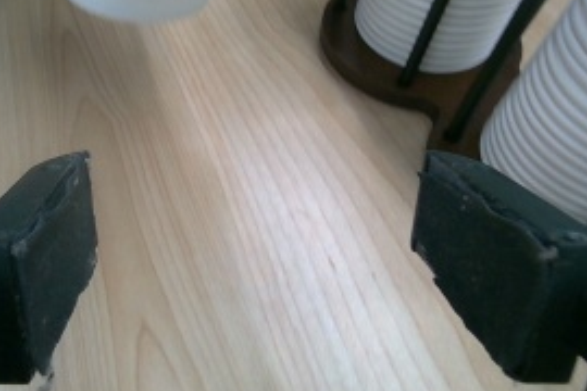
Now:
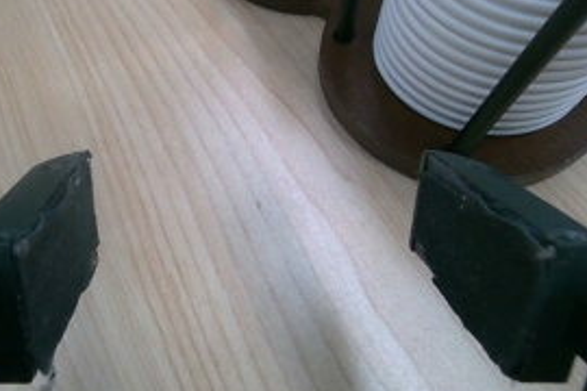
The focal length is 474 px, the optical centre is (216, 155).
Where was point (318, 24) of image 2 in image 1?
[424, 121]
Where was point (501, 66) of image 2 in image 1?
out of view
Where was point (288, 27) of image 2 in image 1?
[396, 118]
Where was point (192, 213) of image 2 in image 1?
[315, 276]
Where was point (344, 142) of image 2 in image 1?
hidden
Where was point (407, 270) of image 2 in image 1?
hidden
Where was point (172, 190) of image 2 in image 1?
[297, 252]
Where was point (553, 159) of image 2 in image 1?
out of view
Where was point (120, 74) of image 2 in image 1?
[247, 141]
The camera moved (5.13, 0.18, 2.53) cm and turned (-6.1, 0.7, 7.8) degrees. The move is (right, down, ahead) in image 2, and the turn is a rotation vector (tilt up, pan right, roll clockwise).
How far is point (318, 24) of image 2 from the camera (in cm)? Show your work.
Same point in image 1: (424, 121)
Lens distortion: small
Without the rotation = (424, 121) rotated by (6.1, -0.7, -7.8) degrees = (410, 42)
Shift in x = 410 − 318 = 92 px
Pixels from centre = 410 − 216 = 194 px
Depth = (focal length × move right − pixels from centre × move ahead) / shift = (474 × 5.13 − 194 × 2.53) / 92 = (2431.62 − 490.82) / 92 = 1940.8 / 92 = 21.1 cm
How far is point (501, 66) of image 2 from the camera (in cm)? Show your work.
Same point in image 1: out of view, so can't triangulate
Estimated depth ≈ 13.7 cm
